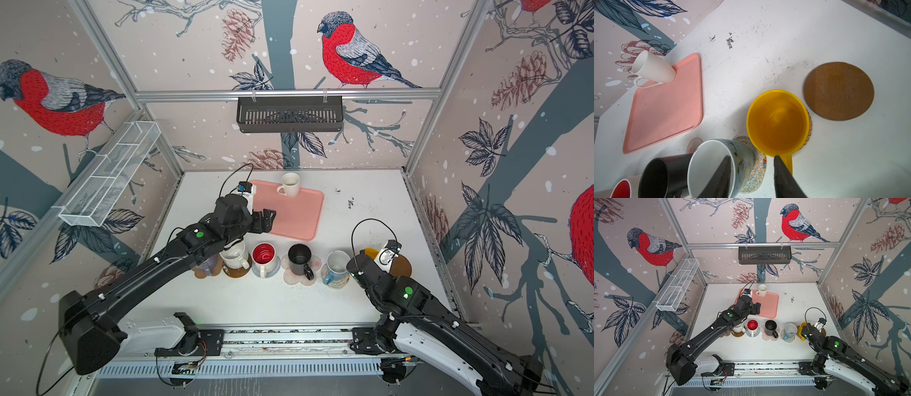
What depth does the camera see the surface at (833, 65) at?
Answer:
8.8in.
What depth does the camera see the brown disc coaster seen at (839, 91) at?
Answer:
8.1in.
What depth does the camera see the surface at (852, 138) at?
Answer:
7.5in.
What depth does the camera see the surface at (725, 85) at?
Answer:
13.1in.
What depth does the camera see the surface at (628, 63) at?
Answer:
20.7in.
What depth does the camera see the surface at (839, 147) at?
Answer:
7.6in.
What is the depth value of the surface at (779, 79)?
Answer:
10.7in.
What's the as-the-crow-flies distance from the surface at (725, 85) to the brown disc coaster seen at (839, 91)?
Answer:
10.7in.
